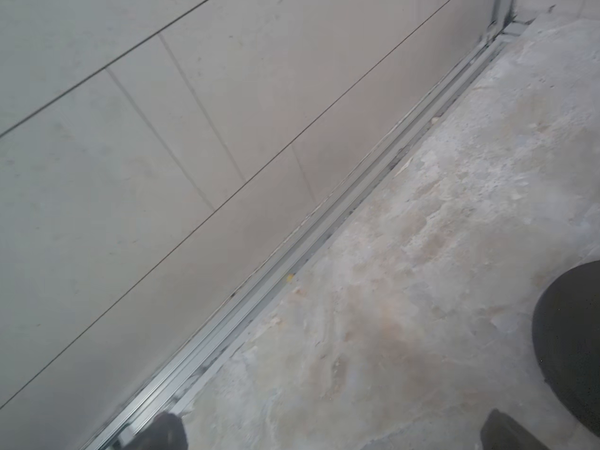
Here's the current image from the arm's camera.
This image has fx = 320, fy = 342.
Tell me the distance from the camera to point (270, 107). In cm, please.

~26.8 cm

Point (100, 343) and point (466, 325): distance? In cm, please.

~27.7 cm

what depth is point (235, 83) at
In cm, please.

~24.2 cm

